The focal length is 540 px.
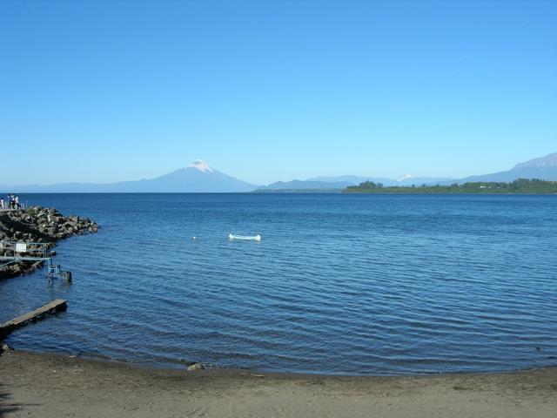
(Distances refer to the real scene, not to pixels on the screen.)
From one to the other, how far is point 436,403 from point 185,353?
23.9 ft

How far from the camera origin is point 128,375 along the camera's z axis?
13.1 meters

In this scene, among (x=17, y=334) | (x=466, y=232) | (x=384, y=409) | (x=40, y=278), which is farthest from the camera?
(x=466, y=232)

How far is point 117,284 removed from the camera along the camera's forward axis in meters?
26.4

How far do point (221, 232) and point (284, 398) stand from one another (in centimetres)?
4805

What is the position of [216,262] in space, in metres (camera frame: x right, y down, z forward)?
(-3.98, 3.42, 34.50)

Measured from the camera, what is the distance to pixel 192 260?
35188 millimetres

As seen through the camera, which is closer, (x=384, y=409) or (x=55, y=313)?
(x=384, y=409)

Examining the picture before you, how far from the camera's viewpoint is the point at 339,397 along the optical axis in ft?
37.8

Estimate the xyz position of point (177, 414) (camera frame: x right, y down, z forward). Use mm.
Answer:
(-1959, 3978, 10422)

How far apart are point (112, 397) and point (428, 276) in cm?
2082

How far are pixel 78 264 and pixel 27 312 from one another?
1321 cm

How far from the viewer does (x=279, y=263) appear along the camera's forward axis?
33.9m

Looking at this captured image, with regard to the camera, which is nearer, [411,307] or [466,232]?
[411,307]

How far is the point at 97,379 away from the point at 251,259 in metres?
23.7

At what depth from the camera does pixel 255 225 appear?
72.2 meters

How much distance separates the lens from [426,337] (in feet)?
55.6

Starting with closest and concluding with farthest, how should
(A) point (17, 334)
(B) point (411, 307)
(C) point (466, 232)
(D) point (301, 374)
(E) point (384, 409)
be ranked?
(E) point (384, 409) → (D) point (301, 374) → (A) point (17, 334) → (B) point (411, 307) → (C) point (466, 232)

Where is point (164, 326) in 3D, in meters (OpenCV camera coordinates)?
(-3.84, 3.99, 18.25)

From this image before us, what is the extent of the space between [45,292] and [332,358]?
50.2 feet

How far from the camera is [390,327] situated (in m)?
18.0

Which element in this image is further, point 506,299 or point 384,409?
point 506,299

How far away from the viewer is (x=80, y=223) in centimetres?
6059
